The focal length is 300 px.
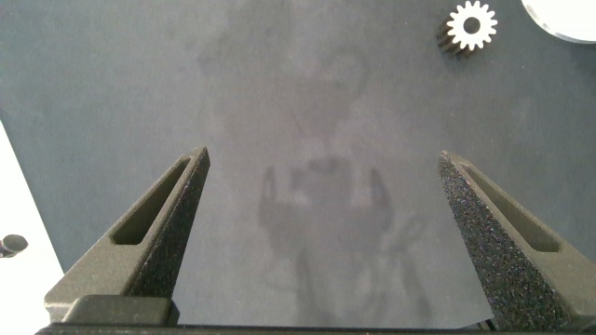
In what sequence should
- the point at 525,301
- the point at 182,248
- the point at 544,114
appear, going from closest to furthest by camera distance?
the point at 525,301 → the point at 182,248 → the point at 544,114

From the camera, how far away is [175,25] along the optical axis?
0.303 metres

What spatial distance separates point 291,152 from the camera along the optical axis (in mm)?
304

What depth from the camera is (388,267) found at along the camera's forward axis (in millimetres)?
303

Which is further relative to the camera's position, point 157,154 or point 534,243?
point 157,154

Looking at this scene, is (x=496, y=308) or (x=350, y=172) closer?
(x=496, y=308)

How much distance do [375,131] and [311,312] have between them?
195 millimetres

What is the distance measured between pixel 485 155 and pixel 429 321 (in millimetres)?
175

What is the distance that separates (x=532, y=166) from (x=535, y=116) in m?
0.048

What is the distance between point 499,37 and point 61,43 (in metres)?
0.439

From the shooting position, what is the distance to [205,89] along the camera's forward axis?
1.001 feet

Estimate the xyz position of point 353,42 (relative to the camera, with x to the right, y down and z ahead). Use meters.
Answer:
(0.054, -0.122, 0.294)

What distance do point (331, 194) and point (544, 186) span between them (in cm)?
20.7

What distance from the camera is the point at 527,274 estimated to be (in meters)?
0.075

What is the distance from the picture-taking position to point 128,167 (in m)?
0.313

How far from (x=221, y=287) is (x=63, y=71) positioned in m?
0.279

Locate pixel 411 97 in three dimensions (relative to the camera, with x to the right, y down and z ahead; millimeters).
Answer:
(111, -68, 294)

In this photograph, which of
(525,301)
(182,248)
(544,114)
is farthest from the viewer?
(544,114)

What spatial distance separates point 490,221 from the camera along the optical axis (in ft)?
0.292

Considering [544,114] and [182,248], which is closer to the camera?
[182,248]

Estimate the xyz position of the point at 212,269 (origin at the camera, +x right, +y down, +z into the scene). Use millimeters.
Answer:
(-88, 107, 314)

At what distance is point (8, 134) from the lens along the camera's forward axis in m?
0.319

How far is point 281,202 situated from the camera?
0.307m
